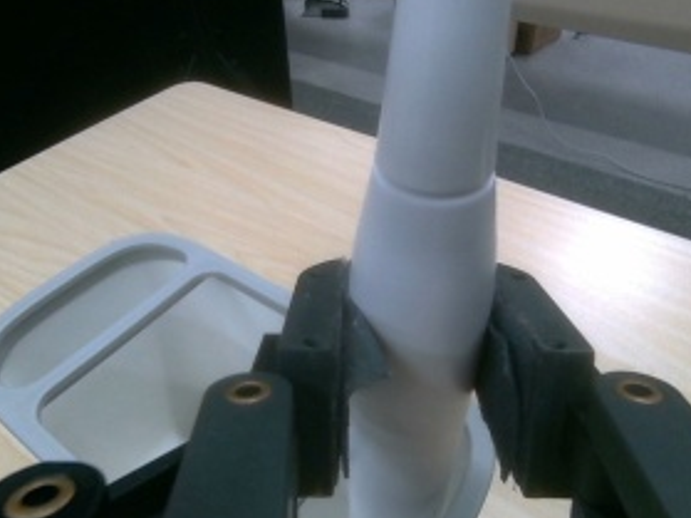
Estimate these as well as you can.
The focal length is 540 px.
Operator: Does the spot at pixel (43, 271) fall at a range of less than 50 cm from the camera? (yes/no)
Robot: Yes
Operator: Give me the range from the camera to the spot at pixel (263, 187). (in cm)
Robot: 41.1 cm
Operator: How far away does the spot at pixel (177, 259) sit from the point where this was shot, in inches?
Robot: 7.6 in
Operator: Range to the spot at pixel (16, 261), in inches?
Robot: 14.3 in
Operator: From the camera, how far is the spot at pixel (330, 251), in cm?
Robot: 35.4 cm
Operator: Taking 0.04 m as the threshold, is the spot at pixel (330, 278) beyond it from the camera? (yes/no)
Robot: Yes
